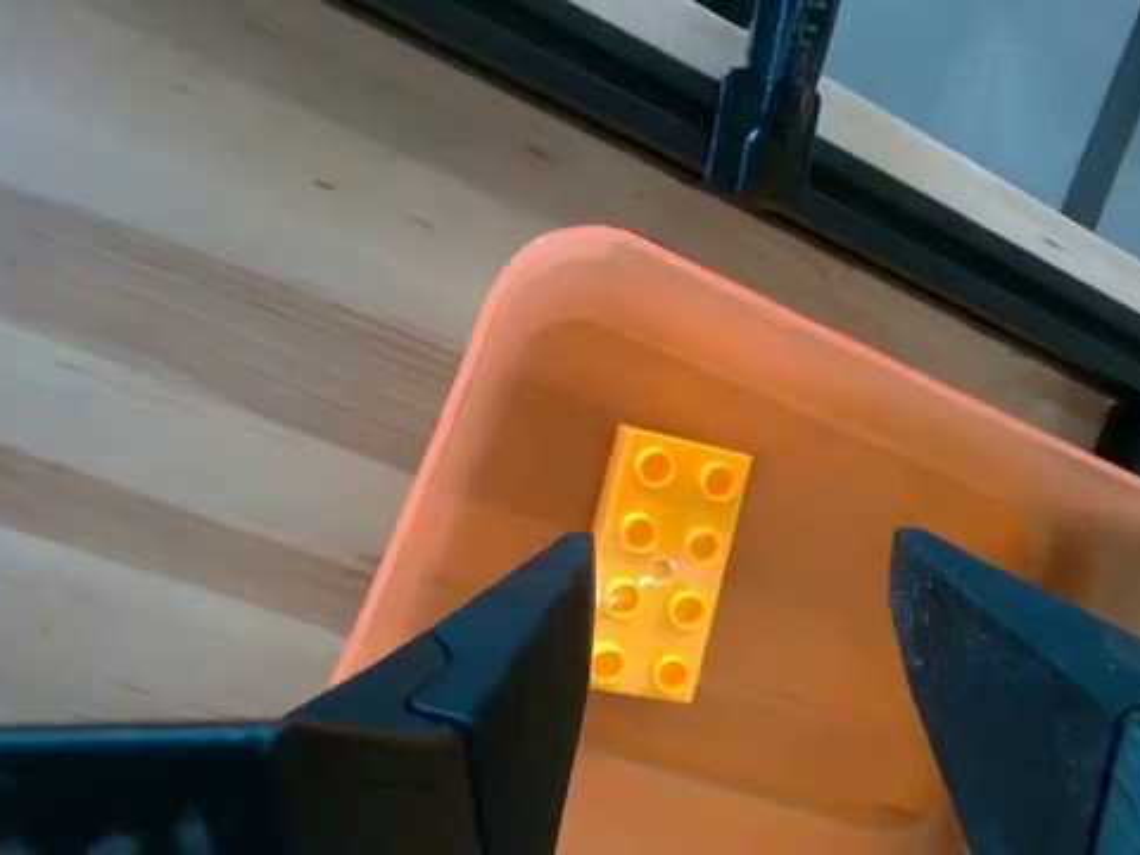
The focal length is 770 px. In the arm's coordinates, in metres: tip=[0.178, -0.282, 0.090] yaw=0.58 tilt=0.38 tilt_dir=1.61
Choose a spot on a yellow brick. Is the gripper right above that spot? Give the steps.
Yellow brick: pixel (668, 568)
Where the gripper would land: (658, 492)
Gap right in the image ≈ 0.003 m
Gap up in the image ≈ -0.020 m
Image right, in the arm's axes = (cos(yaw), sin(yaw)) = (cos(0.58), sin(0.58)) = (0.836, 0.548)
Image up, in the arm's axes = (-sin(yaw), cos(yaw)) = (-0.548, 0.836)
Move = gap right * image right + gap up * image up = 0.003 * (0.836, 0.548) + (-0.020) * (-0.548, 0.836) = (0.013, -0.015) m
Goal = tip + move = (0.178, -0.282) + (0.013, -0.015) = (0.191, -0.297) m
Distance to move = sqrt(0.013^2 + (-0.015)^2) = 0.01985 m
Lined up (within 0.02 m)? 0.01985 < 0.02, so yes
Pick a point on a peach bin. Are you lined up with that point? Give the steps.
Peach bin: pixel (509, 428)
Where the gripper would land: (658, 492)
Gap right in the image ≈ -0.035 m
Gap up in the image ≈ 0.014 m
Image right, in the arm's axes = (cos(yaw), sin(yaw)) = (cos(0.58), sin(0.58)) = (0.836, 0.548)
Image up, in the arm's axes = (-sin(yaw), cos(yaw)) = (-0.548, 0.836)
Move = gap right * image right + gap up * image up = -0.035 * (0.836, 0.548) + 0.014 * (-0.548, 0.836) = (-0.037, -0.007) m
Goal = tip + move = (0.178, -0.282) + (-0.037, -0.007) = (0.141, -0.289) m
Distance to move = sqrt((-0.037)^2 + (-0.007)^2) = 0.038 m
Lined up (within 0.02 m)? 0.038 >= 0.02, so no
